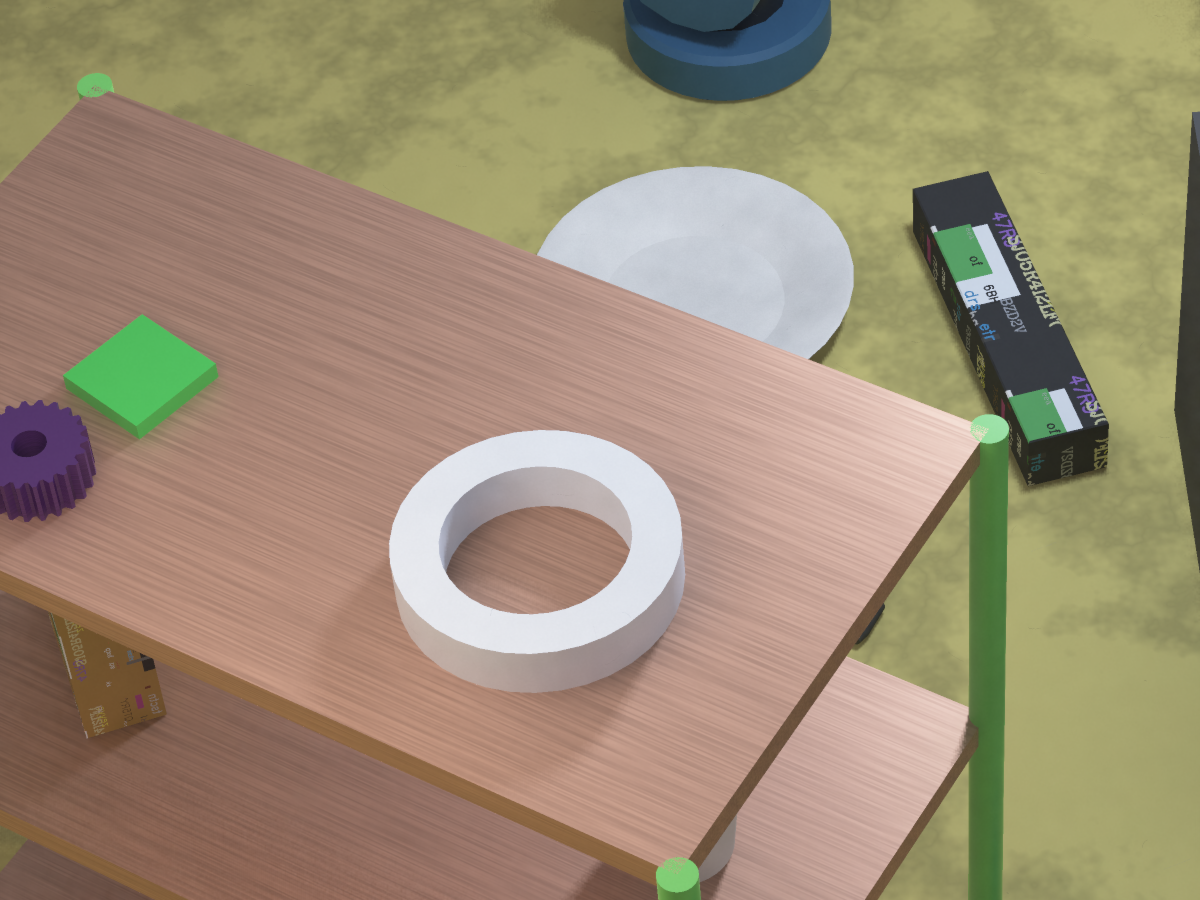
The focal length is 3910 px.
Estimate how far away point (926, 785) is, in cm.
169.8
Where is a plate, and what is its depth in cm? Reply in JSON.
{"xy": [716, 251], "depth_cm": 220.2}
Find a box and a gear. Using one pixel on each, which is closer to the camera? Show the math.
Box: pixel (1010, 329), depth ≈ 210.2 cm
Gear: pixel (43, 460), depth ≈ 157.7 cm
Compare the depths: 157.7 < 210.2
Closer: gear
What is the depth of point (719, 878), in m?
1.672
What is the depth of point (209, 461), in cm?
159.9
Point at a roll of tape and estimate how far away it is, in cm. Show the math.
Location: (555, 636)
Edge pixels: (392, 576), (682, 547)
Size in pixels = √((682 - 392)² + (576 - 547)²) = 291 px
True size ≈ 11.3 cm
Distance from the camera = focal length × true size / size in pixels = 3910 × 11.3 / 291 = 151.8 cm
